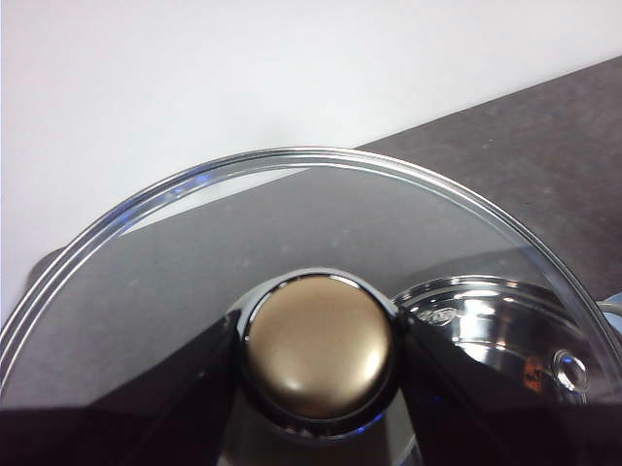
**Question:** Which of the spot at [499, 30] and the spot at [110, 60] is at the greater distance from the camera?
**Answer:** The spot at [499, 30]

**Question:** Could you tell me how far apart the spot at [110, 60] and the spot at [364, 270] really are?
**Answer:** Roughly 17.8in

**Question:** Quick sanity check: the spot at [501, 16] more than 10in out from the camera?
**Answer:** Yes

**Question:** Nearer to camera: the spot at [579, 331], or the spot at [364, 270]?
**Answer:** The spot at [579, 331]

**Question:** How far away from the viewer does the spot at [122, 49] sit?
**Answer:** Roughly 23.8in

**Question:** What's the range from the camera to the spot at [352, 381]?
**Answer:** Roughly 4.1in

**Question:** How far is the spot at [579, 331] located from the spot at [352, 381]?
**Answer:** Roughly 4.6in

